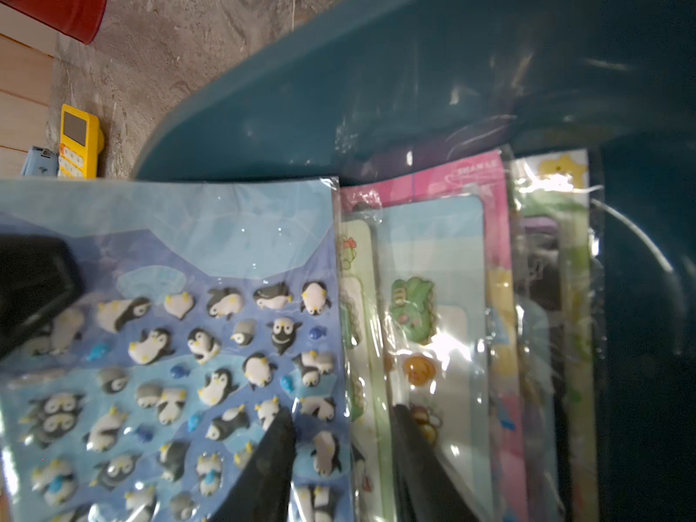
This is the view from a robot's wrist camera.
The camera is separated from point (85, 424) by 0.084 m.
The camera is separated from point (2, 58) by 0.373 m.
The camera is separated from point (194, 379) by 0.092 m.
The camera is separated from point (552, 206) by 0.077 m.
